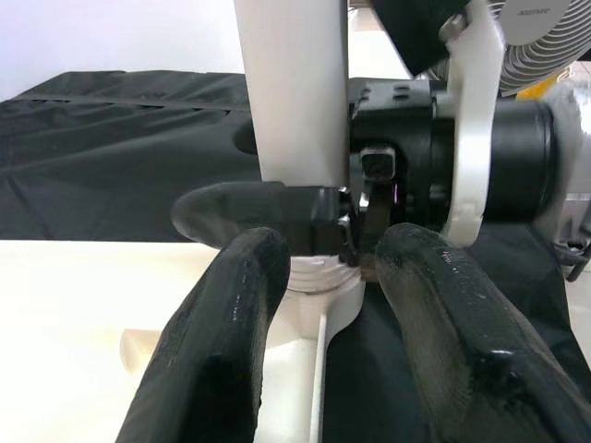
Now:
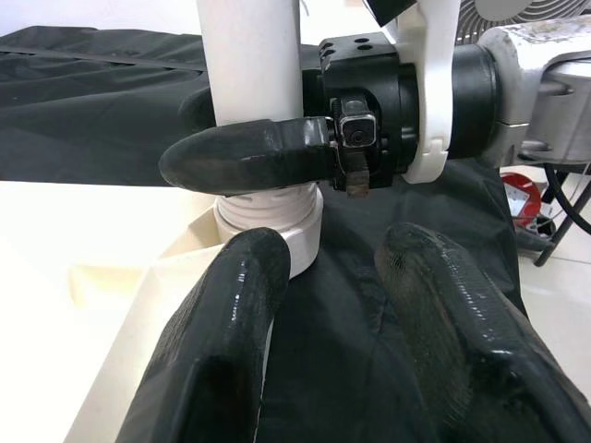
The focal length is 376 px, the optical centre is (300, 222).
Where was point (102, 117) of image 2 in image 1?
[138, 164]
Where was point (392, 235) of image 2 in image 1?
on the gripper
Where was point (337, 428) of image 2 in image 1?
out of view
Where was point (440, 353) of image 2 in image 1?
on the gripper
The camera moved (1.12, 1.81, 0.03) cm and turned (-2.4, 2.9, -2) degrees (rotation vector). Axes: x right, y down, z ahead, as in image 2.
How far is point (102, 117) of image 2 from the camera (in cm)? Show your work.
Same point in image 1: (138, 164)
Lens distortion: small
Without the rotation = (138, 164) rotated by (2.4, -2.9, 2) degrees = (116, 140)
Parallax in y = 140 - 117 = 23 px
Pixels from centre = 140 - 222 = -82 px
Depth = (focal length * move down - pixels from centre * move ahead) / parallax = (376 * 1.81 - (-82) * 0.03) / 23 = (680.56 - (-2.46)) / 23 = 683.02 / 23 = 29.7 cm
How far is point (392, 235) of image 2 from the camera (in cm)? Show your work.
Same point in image 1: it moves with the camera, so can't triangulate
Estimated depth ≈ 9.3 cm
